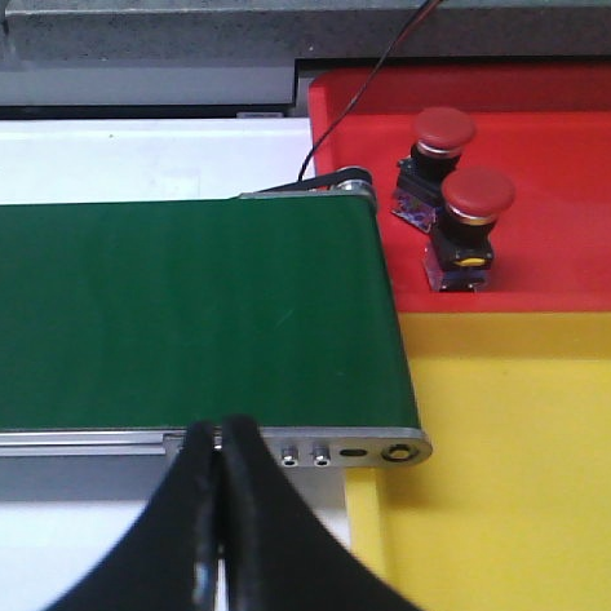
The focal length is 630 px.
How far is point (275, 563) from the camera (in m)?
0.070
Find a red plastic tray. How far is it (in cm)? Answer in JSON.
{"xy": [556, 123], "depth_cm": 51.4}
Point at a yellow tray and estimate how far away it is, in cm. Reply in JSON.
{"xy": [513, 523], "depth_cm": 30.7}
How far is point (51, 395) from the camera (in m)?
0.288
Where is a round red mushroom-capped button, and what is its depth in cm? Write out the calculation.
Position in the image: (442, 128)
Edge pixels: (414, 129), (476, 129)
Span in the image = 476 - 414 = 62 px
True span ≈ 3.7 cm
Distance = focal length · true span / span in the image = 630 · 3.7 / 62 = 37.6 cm
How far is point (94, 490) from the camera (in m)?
0.332
